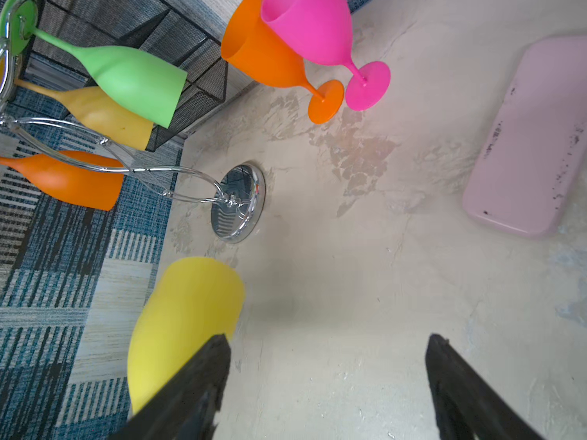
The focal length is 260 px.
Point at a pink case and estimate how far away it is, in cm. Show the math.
Pixel: (543, 133)
Opposite edges: (501, 228), (582, 35)
Size in the image = sqrt((582 - 501)^2 + (228 - 35)^2) = 209 px
Actual size ≈ 16.8 cm
Depth = focal length * actual size / size in the image = 260 * 16.8 / 209 = 20.9 cm
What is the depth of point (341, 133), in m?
0.41
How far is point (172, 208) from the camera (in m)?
0.73
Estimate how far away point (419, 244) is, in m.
0.29
